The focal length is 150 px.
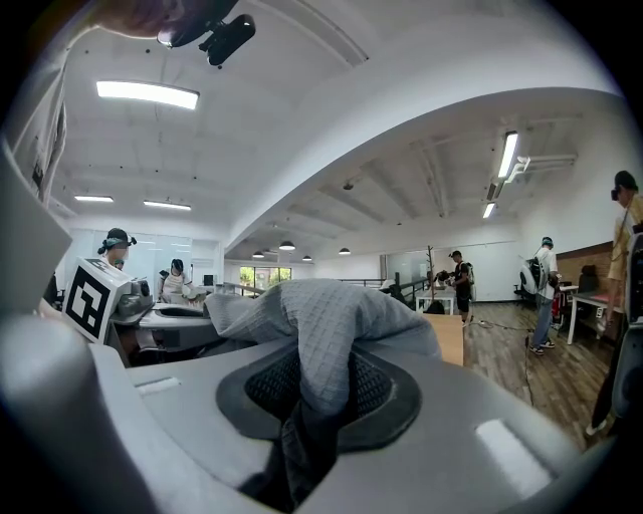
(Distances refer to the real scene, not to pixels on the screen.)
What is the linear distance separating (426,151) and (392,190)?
182.2 cm

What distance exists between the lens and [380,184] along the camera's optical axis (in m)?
3.711

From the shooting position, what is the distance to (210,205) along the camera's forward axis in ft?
14.863

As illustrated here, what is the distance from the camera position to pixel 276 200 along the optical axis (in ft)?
6.660

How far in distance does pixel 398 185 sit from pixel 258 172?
3722mm

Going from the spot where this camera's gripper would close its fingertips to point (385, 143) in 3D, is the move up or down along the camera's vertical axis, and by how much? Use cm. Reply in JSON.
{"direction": "up", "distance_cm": 97.2}

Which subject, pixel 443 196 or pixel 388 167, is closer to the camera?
pixel 388 167

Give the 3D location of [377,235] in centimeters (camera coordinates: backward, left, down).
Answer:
(-737.3, -276.5, -115.7)

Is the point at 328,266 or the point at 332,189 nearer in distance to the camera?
the point at 332,189

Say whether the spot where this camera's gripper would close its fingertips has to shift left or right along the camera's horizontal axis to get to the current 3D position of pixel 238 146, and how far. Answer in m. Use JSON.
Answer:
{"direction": "left", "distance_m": 1.754}

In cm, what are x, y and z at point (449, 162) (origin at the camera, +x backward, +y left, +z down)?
(-250.1, -289.0, -219.2)

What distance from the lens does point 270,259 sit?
8071 millimetres

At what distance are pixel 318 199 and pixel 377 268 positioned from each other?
4.621 meters

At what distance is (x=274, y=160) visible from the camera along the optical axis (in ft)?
7.384

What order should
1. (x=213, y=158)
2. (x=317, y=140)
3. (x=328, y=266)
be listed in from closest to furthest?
(x=317, y=140)
(x=213, y=158)
(x=328, y=266)

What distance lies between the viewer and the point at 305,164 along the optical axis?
1.582 m

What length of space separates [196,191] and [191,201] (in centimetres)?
52.7

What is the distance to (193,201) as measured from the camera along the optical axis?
4149mm

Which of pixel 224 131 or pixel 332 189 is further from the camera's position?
pixel 332 189

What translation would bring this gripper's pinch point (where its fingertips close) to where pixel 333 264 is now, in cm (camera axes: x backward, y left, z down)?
(-874.8, -62.8, 31.4)

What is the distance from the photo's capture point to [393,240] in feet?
22.493

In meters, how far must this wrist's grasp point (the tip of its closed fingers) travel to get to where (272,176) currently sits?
2.678

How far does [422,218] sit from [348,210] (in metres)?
3.407

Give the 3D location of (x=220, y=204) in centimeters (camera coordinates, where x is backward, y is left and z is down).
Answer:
(-472.9, 368.5, -195.8)

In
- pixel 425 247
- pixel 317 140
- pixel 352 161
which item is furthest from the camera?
pixel 425 247

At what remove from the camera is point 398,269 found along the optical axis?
7273 millimetres

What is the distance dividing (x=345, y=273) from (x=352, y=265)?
0.630 m
